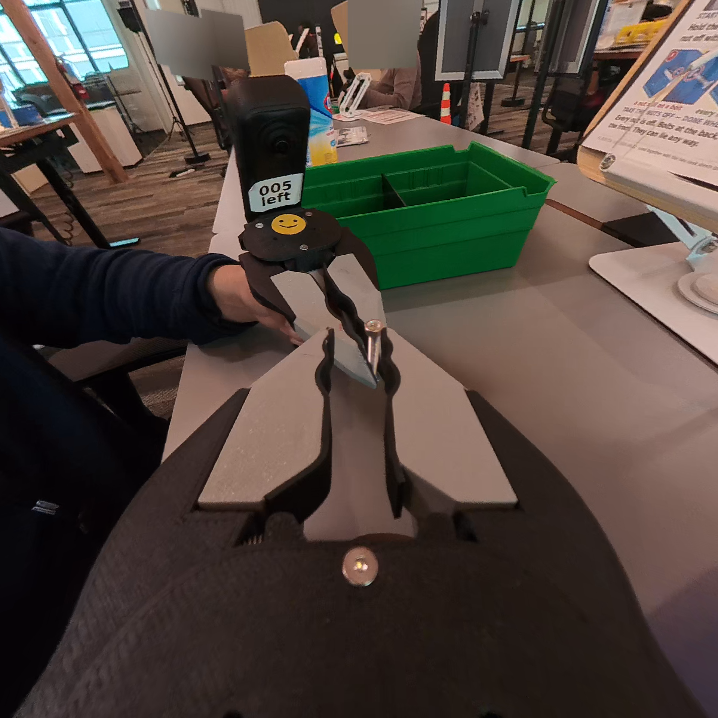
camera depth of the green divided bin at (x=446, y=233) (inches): 13.3
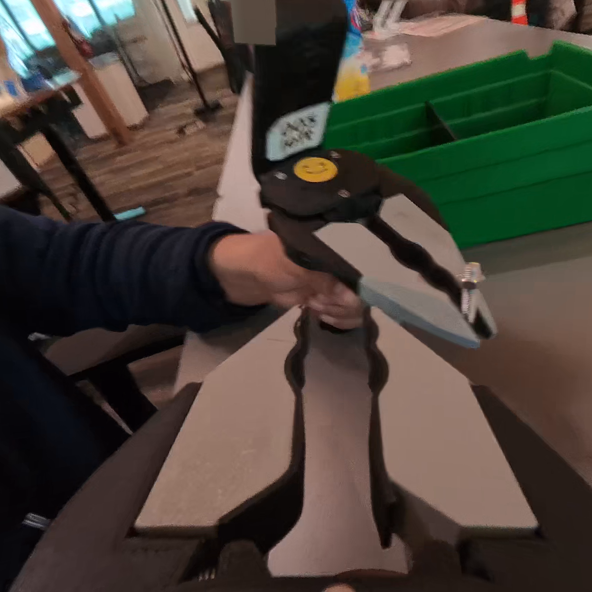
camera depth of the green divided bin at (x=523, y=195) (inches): 12.5
